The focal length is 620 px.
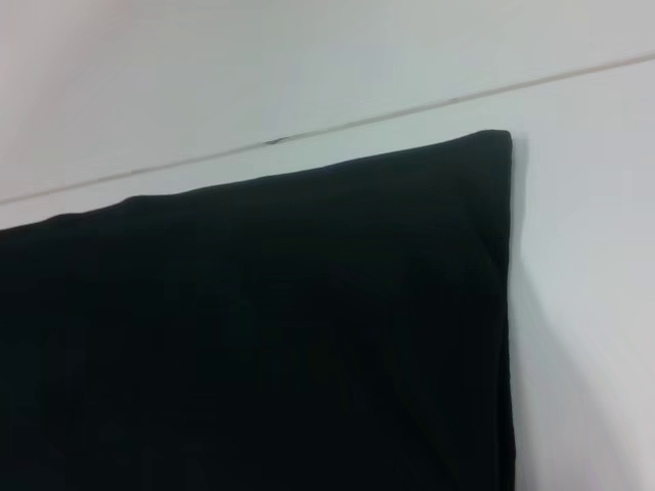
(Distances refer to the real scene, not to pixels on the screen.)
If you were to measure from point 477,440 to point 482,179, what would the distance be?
0.128m

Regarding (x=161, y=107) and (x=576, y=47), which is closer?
(x=576, y=47)

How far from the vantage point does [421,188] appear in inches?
12.55

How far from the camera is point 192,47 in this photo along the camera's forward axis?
1.738 feet

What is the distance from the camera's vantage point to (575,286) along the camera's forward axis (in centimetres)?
25.1

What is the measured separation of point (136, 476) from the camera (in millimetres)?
281

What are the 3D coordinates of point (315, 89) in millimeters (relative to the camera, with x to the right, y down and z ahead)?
(-12, -105, 415)

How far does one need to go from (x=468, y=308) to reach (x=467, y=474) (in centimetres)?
6.9

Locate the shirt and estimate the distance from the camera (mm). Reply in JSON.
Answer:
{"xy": [266, 338], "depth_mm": 298}

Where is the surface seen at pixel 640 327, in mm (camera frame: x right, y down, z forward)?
(114, 30, 233)

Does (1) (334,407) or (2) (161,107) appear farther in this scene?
(2) (161,107)

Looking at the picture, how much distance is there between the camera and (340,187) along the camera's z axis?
343 millimetres

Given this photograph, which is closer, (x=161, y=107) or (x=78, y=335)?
(x=78, y=335)

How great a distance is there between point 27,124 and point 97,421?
14.21 inches

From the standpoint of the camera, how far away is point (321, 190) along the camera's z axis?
1.136ft

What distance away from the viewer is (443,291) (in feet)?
0.906

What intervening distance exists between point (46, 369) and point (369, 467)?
0.656 feet

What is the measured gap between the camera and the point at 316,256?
0.318m
